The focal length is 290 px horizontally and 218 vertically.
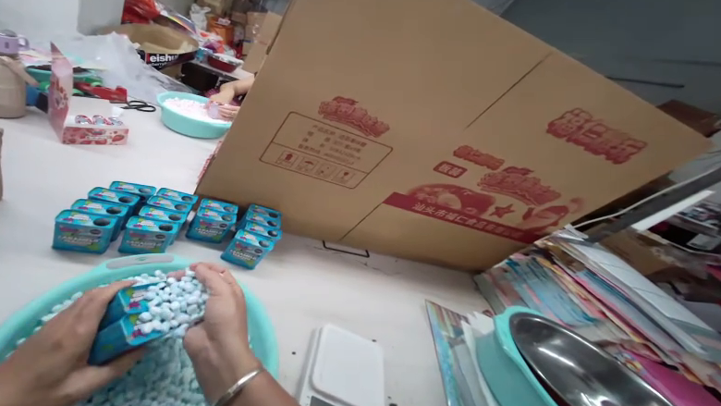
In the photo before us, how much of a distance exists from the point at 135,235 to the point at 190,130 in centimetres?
60.5

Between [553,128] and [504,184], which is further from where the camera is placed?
[504,184]

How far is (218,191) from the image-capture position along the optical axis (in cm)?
62.3

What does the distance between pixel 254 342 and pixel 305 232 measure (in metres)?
0.392

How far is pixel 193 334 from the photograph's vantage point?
11.62 inches

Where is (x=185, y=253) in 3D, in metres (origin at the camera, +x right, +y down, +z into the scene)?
(-0.360, 0.140, 0.559)

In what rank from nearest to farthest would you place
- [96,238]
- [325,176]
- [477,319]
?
[96,238] → [325,176] → [477,319]

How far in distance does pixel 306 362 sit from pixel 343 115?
569 mm

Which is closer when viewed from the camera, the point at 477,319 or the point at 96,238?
the point at 96,238

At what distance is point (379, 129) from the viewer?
1.854 ft

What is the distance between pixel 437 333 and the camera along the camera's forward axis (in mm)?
797

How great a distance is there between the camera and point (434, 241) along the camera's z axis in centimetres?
93.4

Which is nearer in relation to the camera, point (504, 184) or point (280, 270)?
point (280, 270)

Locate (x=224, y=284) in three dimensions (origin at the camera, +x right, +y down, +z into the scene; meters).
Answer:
(-0.151, 0.120, 0.317)

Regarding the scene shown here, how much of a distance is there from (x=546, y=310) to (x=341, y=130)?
31.77 inches

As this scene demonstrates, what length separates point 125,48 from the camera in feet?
2.870

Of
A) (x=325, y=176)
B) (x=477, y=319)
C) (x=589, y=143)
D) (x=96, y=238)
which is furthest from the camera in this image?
(x=477, y=319)

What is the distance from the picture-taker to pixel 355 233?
81.8 cm

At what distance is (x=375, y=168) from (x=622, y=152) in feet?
1.801

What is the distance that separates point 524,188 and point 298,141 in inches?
22.61

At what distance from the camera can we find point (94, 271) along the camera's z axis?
1.114ft

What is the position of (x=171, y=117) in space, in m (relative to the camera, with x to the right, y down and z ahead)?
(-0.648, -0.385, 0.844)

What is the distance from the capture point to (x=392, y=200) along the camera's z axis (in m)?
0.749
